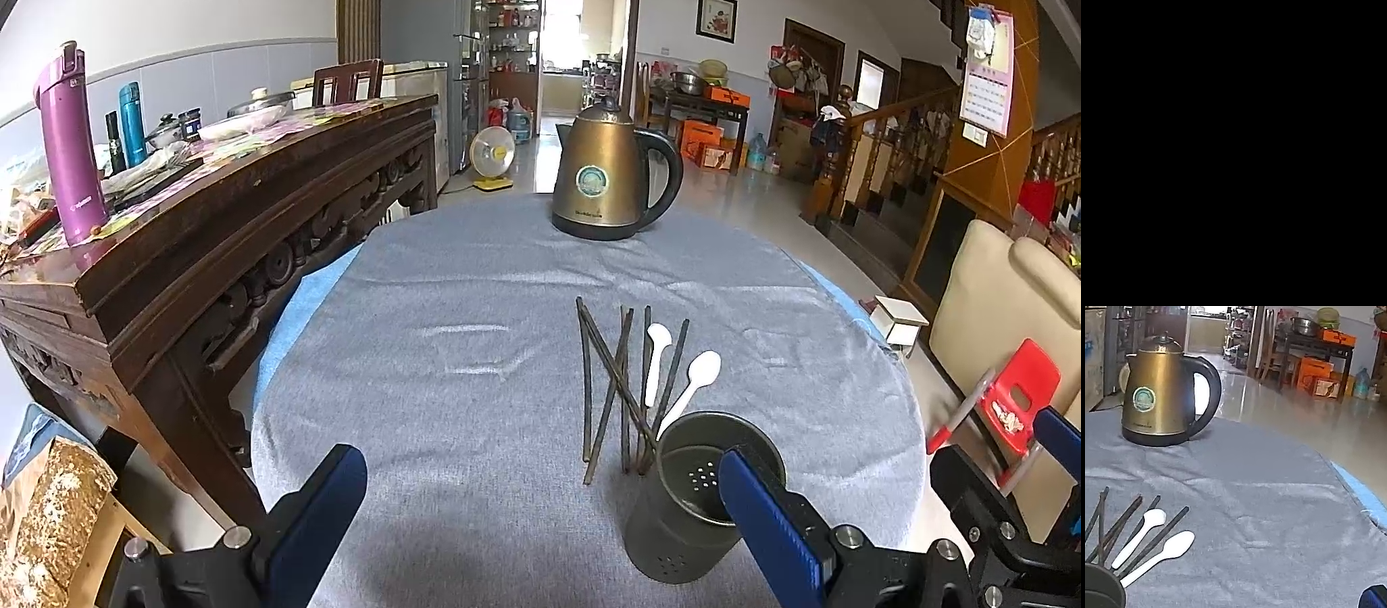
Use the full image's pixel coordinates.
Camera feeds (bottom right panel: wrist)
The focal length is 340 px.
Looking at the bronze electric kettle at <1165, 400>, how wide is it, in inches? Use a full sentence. The estimated width of the bronze electric kettle at <1165, 400> is 8.0 inches.
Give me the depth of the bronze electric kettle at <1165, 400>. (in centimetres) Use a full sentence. The bronze electric kettle at <1165, 400> lies at roughly 66.5 centimetres from the camera.
